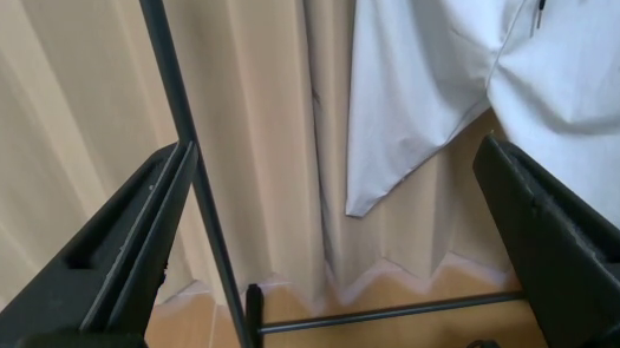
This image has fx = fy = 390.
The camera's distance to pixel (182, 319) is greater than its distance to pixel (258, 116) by 21.7cm.
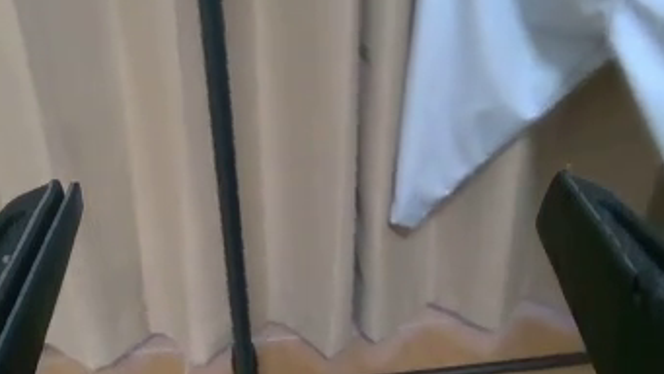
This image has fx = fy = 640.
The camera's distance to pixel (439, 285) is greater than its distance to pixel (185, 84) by 29.8cm.
